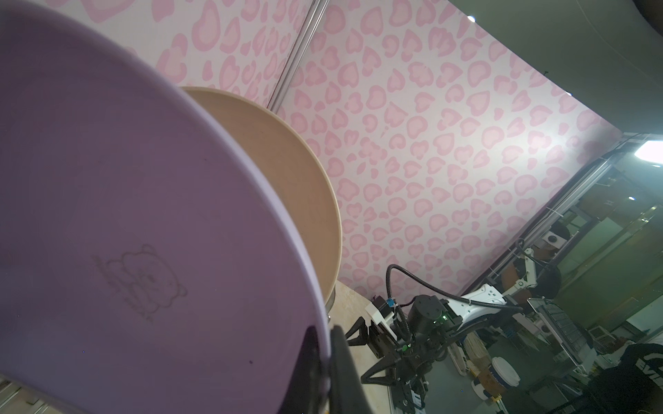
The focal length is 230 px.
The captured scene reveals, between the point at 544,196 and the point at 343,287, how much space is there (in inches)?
31.55

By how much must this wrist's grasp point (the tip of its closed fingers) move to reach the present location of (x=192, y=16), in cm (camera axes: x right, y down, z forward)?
(-19.9, -32.1, 25.5)

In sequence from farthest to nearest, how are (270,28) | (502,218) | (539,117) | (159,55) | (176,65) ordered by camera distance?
(502,218)
(539,117)
(270,28)
(176,65)
(159,55)

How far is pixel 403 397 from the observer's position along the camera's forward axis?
25.99 inches

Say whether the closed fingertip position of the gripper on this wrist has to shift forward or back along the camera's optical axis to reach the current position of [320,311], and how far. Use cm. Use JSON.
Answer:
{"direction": "back", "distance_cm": 2.1}

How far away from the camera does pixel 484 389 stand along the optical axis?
835 mm

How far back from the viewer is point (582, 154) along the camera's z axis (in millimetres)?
779

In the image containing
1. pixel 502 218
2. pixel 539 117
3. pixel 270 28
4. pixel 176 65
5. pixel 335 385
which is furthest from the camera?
pixel 502 218

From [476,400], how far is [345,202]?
0.817m

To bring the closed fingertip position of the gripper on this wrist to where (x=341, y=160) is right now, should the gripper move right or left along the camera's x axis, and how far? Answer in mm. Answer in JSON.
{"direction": "right", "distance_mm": 66}

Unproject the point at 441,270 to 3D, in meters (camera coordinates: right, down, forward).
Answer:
(0.495, 0.252, 0.972)

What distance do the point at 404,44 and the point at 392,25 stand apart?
0.066 m

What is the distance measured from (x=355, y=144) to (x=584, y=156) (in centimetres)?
77.2

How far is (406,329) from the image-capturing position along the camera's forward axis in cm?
52.9

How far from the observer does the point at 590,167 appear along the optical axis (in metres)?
0.766

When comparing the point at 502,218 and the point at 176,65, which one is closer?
the point at 176,65

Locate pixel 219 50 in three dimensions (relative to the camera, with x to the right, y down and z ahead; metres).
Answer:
(-0.200, -0.281, 0.445)

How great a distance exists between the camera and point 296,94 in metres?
0.806

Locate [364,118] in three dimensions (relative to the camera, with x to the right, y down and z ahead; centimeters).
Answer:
(14.3, -29.0, 81.4)

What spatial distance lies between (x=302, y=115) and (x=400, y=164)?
39.5 centimetres

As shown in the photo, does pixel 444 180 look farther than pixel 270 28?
Yes

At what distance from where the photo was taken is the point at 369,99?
0.793 meters

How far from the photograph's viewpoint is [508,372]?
82.3 cm

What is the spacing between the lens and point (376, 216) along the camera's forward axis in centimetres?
92.8

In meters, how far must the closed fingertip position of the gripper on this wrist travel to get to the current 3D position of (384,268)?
0.959

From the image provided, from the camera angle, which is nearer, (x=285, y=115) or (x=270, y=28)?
(x=270, y=28)

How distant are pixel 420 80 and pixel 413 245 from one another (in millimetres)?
574
